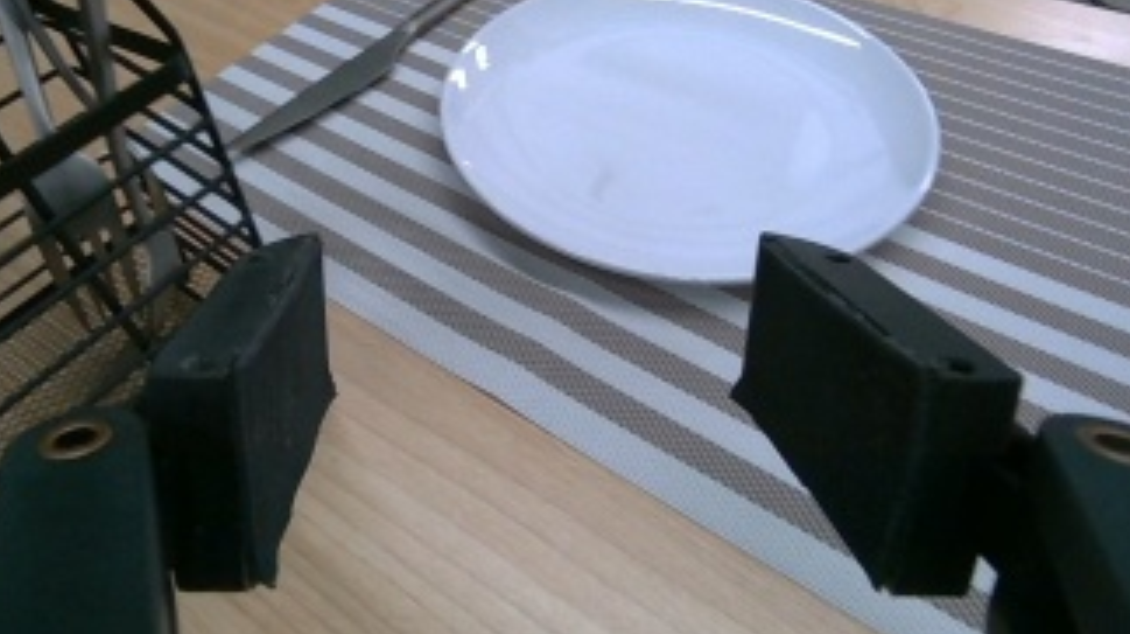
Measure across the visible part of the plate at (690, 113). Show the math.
True size ≈ 19.8 cm
Opposite edges: (438, 106), (940, 148)
Apparent size = sqrt((940 - 438)^2 + (148 - 106)^2) = 504 px
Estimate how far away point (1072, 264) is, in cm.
27.0
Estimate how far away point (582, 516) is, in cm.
22.3
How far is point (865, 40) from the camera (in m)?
0.34
